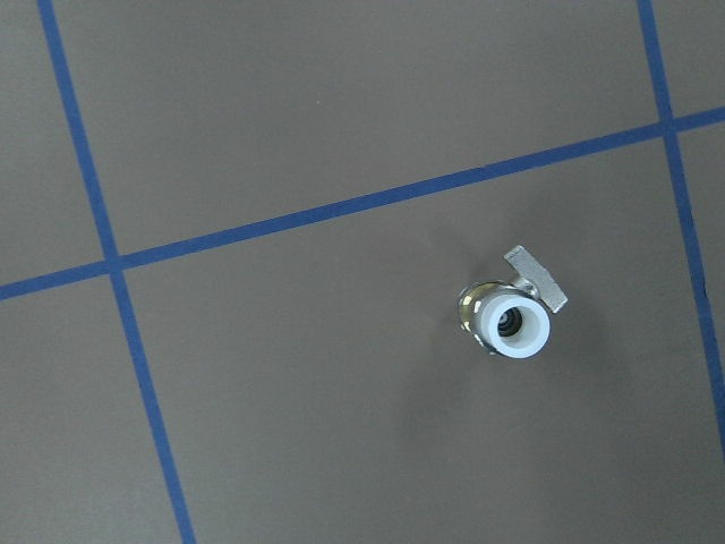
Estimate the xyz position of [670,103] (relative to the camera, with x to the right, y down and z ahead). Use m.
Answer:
(0.211, -0.117, 0.359)

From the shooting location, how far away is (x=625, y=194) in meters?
0.365

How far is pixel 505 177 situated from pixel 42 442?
381 millimetres

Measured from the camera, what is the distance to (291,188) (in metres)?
0.363

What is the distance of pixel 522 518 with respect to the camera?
0.387m

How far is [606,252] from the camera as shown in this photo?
0.369 metres

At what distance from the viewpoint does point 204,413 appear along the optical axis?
37.8 centimetres

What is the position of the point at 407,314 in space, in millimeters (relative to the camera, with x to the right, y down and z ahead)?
(32, 28, 372)

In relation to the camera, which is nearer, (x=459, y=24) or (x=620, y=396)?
(x=459, y=24)

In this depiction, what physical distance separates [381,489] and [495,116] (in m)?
0.277

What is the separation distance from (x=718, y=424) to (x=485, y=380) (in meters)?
0.175

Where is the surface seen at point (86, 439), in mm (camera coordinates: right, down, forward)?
(-199, 119, 379)

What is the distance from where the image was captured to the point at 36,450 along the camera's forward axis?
37.9 cm

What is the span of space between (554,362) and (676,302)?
96 mm

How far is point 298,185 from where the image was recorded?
0.363 meters

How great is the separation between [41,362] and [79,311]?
47 millimetres

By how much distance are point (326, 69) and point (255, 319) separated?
178 millimetres

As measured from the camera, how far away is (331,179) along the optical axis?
36.2 centimetres

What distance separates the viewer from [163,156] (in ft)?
1.181
